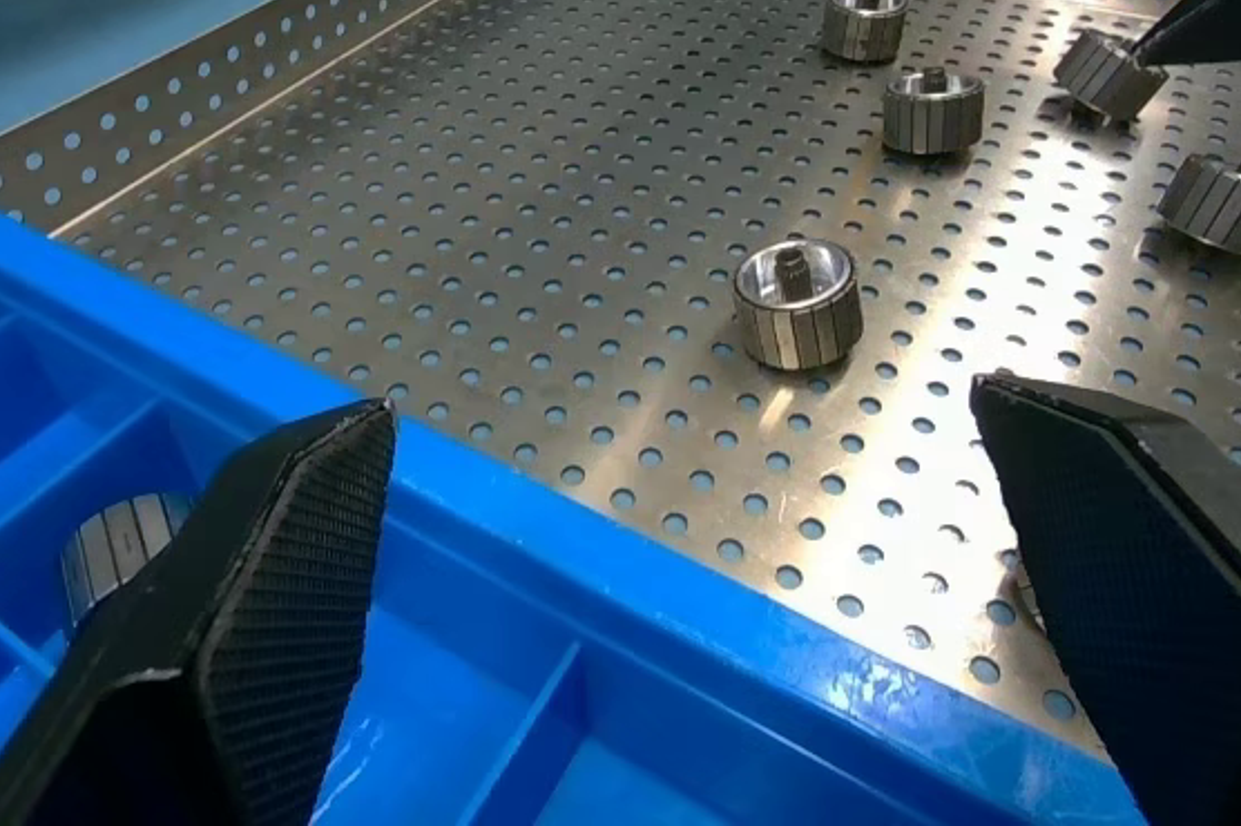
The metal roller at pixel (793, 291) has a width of 3.4 cm.
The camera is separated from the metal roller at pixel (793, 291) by 25.3 cm.
